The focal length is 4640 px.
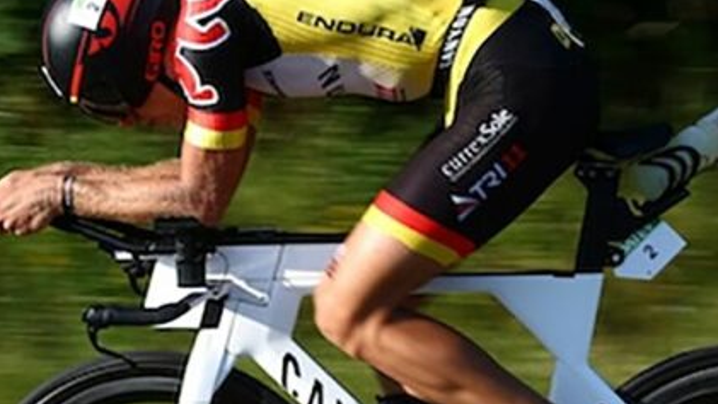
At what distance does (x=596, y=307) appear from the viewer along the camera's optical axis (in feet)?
31.8

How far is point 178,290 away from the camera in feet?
31.5

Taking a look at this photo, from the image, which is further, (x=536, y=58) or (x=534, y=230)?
(x=534, y=230)

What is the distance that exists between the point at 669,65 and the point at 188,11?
936 centimetres

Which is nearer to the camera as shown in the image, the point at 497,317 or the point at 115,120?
the point at 115,120

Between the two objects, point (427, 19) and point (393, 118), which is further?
point (393, 118)

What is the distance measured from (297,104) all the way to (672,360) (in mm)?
7785

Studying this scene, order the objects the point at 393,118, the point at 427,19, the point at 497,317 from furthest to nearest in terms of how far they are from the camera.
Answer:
the point at 393,118 > the point at 497,317 > the point at 427,19

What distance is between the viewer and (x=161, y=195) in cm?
918

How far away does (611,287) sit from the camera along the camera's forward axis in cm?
1522

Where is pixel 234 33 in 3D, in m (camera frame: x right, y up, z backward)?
(-0.24, 0.33, -8.98)

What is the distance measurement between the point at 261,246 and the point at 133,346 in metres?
4.85

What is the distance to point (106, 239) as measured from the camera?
9.58 meters

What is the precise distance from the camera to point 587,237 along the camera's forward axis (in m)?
9.56

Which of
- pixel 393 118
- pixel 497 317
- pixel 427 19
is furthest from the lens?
pixel 393 118

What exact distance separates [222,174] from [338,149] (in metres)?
7.65

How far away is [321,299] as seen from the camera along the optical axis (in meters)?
9.36

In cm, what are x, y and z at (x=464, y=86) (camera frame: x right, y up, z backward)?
(21, 23, -921)

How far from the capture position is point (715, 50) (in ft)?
60.3

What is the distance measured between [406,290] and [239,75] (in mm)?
589

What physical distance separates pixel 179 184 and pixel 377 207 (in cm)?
40

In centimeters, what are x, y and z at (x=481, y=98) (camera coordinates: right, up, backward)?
(24, 20, -914)

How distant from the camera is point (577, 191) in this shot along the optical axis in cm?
1640
